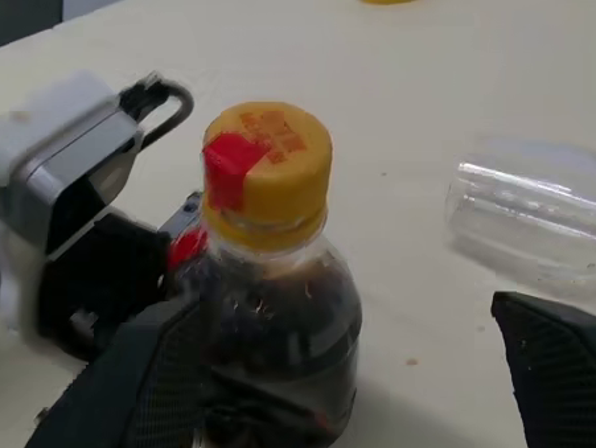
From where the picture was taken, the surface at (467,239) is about 0.32 meters away.
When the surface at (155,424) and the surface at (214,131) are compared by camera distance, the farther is the surface at (214,131).
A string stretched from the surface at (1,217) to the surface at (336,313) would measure 0.11 meters.
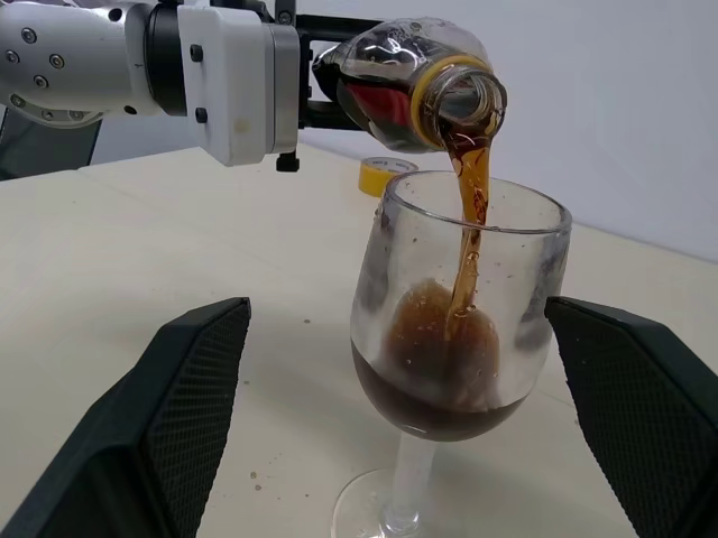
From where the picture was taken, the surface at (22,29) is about 0.18 meters away.
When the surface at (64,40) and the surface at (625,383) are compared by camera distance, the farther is the surface at (64,40).
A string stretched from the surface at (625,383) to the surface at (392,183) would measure 0.09 meters.
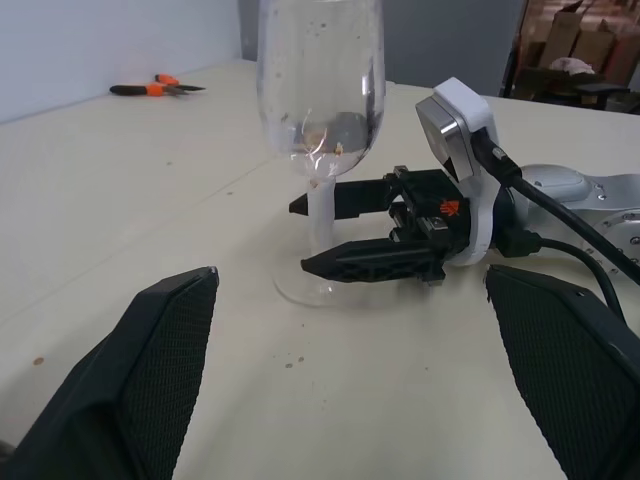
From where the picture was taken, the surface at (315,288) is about 0.28 meters away.
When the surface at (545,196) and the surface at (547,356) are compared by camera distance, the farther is the surface at (545,196).
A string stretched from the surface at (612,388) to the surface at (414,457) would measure 0.15 meters.
